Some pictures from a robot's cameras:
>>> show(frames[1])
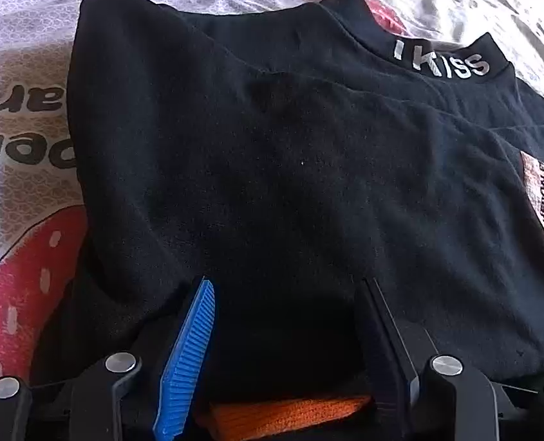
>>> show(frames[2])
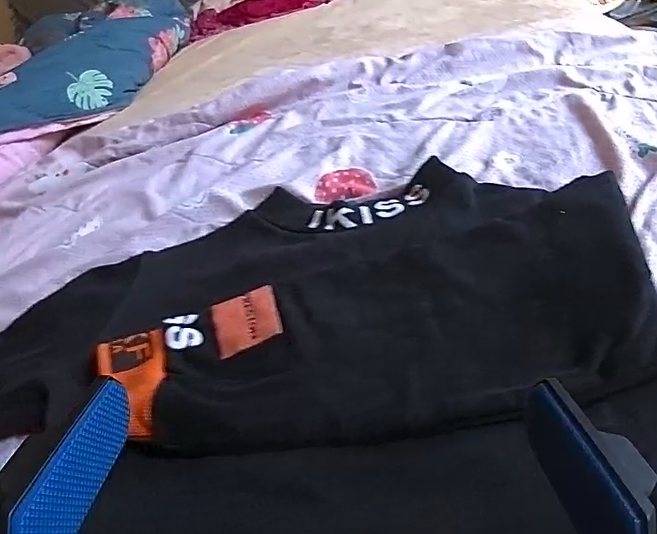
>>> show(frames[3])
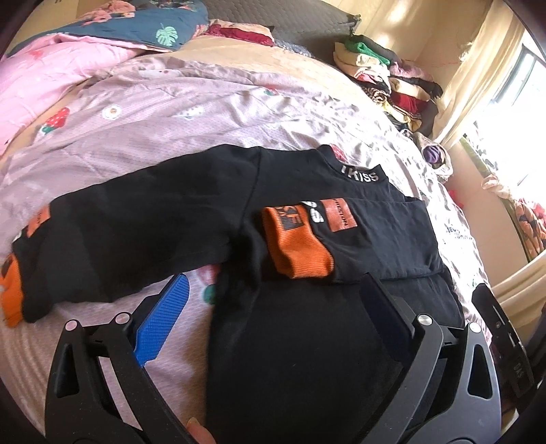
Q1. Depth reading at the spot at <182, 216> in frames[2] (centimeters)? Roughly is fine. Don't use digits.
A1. Forty-five centimetres.

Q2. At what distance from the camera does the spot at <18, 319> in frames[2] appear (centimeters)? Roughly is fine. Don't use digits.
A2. Thirty-seven centimetres.

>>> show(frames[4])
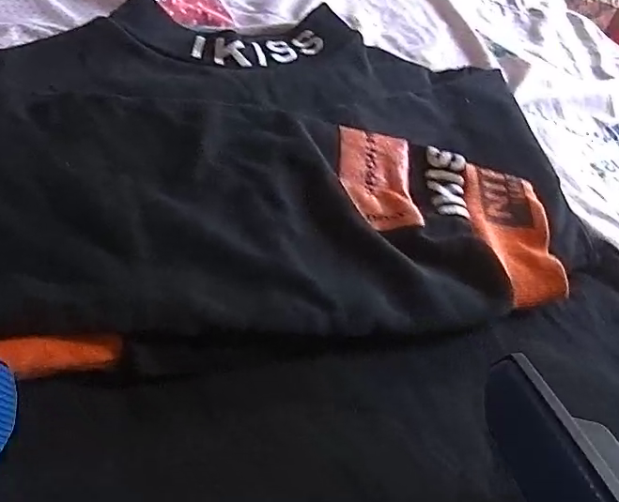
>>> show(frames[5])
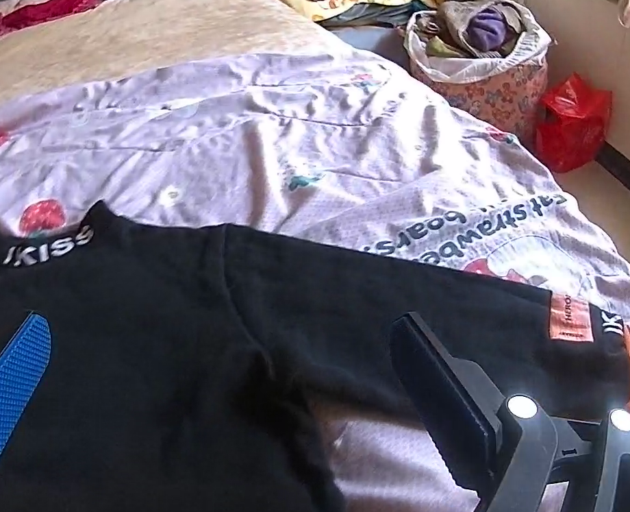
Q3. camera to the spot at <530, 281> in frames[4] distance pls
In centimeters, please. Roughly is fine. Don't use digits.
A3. Twenty-eight centimetres.

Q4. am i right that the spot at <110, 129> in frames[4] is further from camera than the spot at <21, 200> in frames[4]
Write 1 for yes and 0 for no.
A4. 1

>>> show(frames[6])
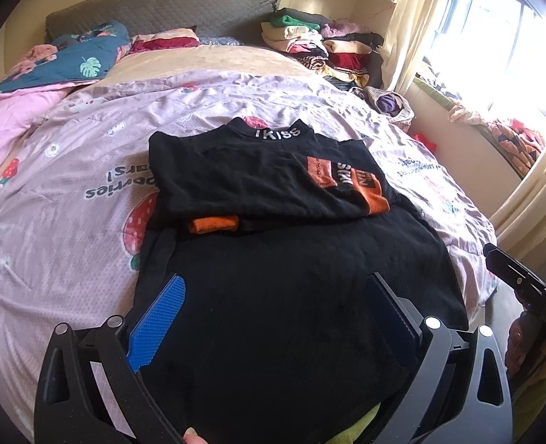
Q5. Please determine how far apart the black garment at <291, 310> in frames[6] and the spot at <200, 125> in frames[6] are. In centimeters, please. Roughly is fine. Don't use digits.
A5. Thirty-five centimetres.

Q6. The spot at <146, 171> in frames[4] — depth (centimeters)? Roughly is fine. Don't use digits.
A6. Twenty-four centimetres.

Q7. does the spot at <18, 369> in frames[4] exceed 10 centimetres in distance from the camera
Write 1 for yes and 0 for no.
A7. 1

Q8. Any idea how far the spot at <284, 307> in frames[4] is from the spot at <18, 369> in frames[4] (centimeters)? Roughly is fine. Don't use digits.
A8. Ten centimetres.

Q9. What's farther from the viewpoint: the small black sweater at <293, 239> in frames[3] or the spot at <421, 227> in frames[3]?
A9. The spot at <421, 227> in frames[3].

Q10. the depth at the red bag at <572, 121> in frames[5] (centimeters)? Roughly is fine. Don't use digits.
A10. One hundred eighteen centimetres.

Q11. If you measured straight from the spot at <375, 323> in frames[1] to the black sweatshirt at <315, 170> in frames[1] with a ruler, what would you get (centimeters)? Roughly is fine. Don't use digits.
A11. Six centimetres.

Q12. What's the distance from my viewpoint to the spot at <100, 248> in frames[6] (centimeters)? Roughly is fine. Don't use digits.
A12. Eighteen centimetres.

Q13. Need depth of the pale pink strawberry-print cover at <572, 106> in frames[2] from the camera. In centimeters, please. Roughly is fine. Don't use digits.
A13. Forty-six centimetres.

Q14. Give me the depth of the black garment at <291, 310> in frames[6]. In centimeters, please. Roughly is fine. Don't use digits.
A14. Nineteen centimetres.

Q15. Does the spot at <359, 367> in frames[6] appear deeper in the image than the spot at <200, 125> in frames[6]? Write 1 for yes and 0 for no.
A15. 0

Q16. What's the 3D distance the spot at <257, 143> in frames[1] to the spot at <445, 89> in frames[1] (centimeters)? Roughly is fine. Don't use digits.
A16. Fourteen centimetres.

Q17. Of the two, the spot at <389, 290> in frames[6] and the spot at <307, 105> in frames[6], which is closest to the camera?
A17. The spot at <389, 290> in frames[6].

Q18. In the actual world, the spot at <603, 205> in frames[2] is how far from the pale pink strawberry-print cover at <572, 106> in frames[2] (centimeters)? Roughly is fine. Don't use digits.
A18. Twenty-three centimetres.

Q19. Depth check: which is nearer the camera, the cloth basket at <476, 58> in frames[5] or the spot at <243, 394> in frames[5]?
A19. The spot at <243, 394> in frames[5].

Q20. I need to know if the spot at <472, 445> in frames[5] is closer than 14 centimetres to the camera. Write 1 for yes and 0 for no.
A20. 1

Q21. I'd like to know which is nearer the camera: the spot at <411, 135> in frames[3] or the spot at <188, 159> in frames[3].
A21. The spot at <188, 159> in frames[3].

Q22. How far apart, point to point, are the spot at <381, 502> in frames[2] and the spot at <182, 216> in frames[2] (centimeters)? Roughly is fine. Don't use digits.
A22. Thirty-three centimetres.

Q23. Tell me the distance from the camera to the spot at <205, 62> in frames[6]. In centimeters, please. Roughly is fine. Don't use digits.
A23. Seventy-nine centimetres.

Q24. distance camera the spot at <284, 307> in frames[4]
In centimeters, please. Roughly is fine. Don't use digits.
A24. Twenty-two centimetres.

